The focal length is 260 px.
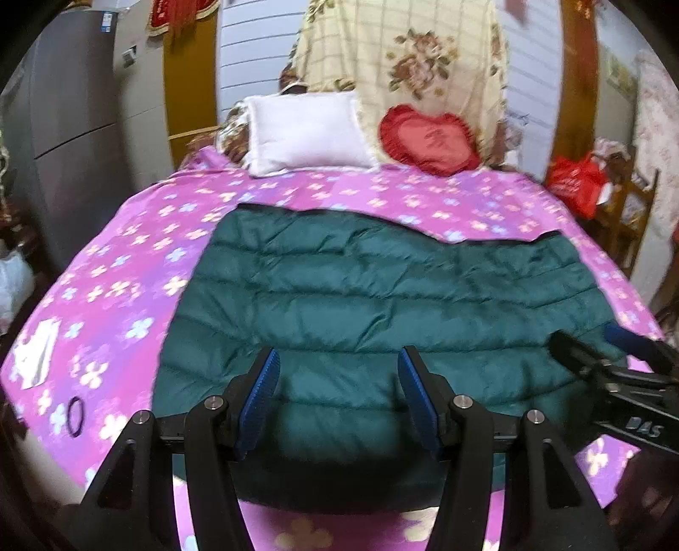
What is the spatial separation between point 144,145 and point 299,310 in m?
1.687

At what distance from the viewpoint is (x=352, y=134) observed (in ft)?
2.586

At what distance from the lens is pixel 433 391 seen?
3.21 inches

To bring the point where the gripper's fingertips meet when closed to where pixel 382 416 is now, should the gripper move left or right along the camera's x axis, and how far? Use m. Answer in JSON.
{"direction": "right", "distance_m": 0.024}

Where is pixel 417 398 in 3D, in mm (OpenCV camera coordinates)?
(28, 42, 86)

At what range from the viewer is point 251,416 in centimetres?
7.7

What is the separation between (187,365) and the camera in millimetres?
145

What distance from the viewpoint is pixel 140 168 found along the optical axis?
3.808ft

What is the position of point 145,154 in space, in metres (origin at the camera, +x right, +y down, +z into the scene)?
(-1.185, -0.794, 1.107)

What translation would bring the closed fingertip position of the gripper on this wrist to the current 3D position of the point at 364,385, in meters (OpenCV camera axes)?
(0.014, 0.024, 0.013)

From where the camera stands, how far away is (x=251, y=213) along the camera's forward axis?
0.238m

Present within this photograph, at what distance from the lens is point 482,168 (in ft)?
3.063

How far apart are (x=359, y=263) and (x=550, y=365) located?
0.589 feet

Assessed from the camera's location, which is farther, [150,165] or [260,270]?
[150,165]

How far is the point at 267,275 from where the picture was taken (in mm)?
204

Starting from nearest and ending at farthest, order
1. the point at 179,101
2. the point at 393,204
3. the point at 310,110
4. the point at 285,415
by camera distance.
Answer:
1. the point at 285,415
2. the point at 393,204
3. the point at 310,110
4. the point at 179,101

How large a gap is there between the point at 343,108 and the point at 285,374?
3.116ft

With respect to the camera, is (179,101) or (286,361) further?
(179,101)

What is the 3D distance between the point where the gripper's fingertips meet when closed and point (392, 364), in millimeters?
41

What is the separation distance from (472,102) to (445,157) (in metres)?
0.339

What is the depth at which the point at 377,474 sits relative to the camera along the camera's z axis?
4.40 inches

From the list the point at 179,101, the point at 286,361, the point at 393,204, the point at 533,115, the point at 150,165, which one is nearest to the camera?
the point at 286,361

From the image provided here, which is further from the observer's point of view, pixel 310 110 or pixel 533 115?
pixel 533 115

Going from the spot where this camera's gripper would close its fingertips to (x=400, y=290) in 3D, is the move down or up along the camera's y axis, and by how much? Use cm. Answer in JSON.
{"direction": "up", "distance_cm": 3.0}

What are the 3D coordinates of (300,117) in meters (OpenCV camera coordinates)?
(-0.131, -0.556, 0.733)

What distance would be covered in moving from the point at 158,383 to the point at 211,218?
17.45 inches

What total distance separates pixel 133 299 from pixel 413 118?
44.79 inches
